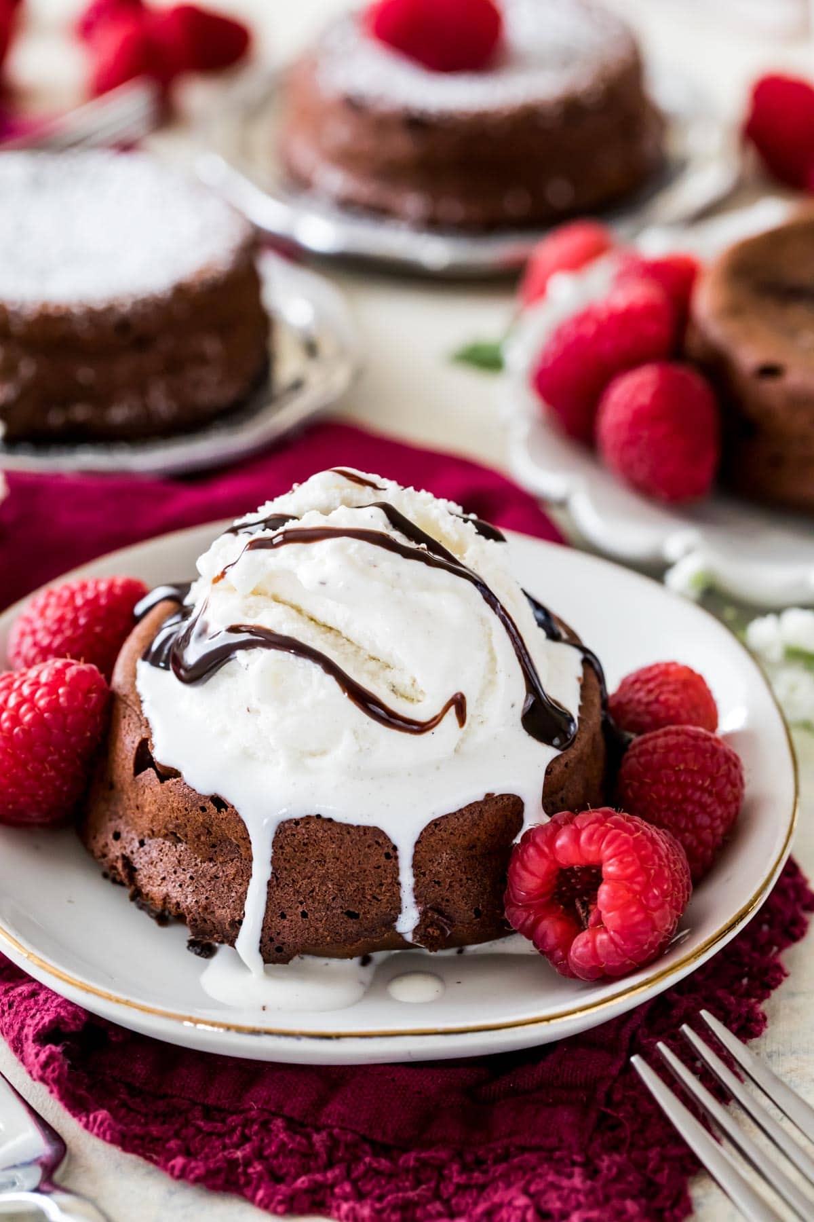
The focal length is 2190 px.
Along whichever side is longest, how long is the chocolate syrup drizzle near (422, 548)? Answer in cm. 7.0cm
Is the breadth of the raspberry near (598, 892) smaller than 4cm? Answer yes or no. yes
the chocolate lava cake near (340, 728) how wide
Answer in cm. 7.6cm
